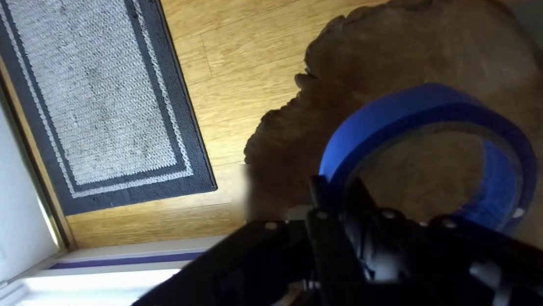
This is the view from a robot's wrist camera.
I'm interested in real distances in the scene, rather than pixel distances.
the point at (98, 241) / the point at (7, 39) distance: 34.9 inches
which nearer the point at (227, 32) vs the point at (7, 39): the point at (227, 32)
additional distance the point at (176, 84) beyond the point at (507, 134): 41.5 inches
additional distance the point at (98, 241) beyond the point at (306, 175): 51.3 inches
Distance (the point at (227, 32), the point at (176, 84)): 10.1 inches
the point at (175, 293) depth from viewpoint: 3.5 inches
